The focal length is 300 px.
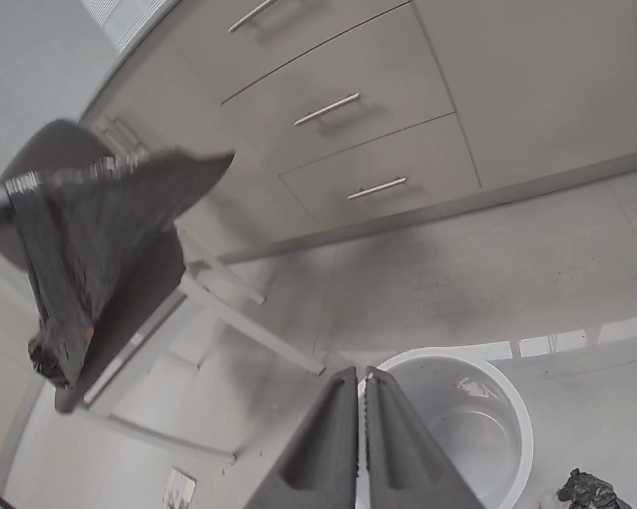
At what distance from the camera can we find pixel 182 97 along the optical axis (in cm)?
62.8

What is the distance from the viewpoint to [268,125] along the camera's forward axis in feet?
2.092

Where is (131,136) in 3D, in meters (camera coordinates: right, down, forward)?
(-0.549, -0.319, 0.773)

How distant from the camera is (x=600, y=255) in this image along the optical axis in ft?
1.577

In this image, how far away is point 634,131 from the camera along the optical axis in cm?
38.6

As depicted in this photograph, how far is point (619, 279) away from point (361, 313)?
1.950 ft

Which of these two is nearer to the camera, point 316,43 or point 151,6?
point 316,43

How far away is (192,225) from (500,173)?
0.969 meters

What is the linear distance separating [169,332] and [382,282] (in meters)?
0.524

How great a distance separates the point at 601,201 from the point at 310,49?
73.9cm

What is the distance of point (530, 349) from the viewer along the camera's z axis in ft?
1.602

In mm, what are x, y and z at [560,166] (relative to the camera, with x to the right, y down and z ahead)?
(523, -177, 517)

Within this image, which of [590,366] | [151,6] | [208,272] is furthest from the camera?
[208,272]

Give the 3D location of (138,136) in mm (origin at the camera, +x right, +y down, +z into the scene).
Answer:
(-519, -316, 765)

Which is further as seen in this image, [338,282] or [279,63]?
[338,282]

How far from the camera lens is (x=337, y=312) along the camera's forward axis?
82.9 cm

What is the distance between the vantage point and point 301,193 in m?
0.791

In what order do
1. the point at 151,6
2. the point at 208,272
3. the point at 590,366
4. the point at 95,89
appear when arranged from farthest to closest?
the point at 208,272 > the point at 151,6 > the point at 95,89 > the point at 590,366

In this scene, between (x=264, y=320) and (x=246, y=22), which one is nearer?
(x=246, y=22)

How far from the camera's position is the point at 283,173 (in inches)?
29.42

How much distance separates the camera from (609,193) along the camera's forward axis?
52.4 cm

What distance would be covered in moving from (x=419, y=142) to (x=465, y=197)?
0.238 metres

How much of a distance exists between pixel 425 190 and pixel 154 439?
81.3cm
